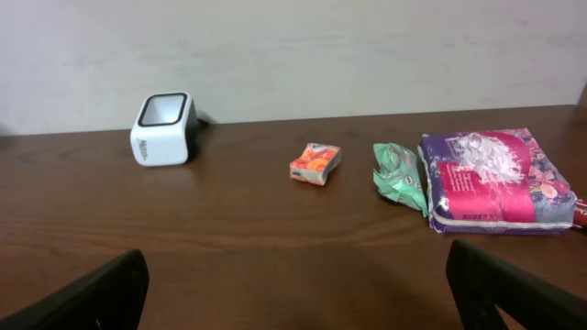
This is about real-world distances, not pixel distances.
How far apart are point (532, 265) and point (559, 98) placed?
49.5 centimetres

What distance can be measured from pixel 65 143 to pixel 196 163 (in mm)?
322

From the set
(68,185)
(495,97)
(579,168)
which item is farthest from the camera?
(495,97)

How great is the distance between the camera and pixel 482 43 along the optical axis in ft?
1.784

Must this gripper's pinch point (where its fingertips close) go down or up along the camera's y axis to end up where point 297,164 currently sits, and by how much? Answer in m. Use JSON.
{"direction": "up", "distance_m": 0.034}

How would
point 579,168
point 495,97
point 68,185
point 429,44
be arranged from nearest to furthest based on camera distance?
point 579,168
point 68,185
point 429,44
point 495,97

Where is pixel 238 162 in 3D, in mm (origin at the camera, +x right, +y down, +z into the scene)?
(-86, -2, 490)

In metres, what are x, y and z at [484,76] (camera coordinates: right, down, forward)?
(0.378, -0.170, 0.575)

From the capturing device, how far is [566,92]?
0.588m

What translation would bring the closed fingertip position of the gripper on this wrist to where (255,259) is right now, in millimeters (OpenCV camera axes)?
(-37, 66, 218)

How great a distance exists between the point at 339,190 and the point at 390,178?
2.97 inches

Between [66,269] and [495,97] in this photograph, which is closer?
[66,269]

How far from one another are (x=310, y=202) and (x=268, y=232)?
7.4cm

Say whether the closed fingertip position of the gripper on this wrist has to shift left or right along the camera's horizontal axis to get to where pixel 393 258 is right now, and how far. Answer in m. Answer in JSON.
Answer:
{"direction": "right", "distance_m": 0.105}

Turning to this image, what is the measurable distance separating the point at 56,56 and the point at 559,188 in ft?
2.609

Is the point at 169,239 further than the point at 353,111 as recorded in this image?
No

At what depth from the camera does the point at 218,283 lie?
0.290 m

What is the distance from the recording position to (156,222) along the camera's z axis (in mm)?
374

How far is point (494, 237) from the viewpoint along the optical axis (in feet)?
1.036

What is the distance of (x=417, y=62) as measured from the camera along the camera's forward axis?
0.563 meters

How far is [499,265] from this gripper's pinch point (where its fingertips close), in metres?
0.057

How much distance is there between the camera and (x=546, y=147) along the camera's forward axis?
46.8 centimetres

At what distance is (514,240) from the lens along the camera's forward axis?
312mm

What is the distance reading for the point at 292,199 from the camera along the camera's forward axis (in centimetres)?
39.6

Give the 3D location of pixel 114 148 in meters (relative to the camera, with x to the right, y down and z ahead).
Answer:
(-0.336, -0.028, 0.564)

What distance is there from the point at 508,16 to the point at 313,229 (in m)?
0.523

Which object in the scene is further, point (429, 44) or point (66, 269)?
point (429, 44)
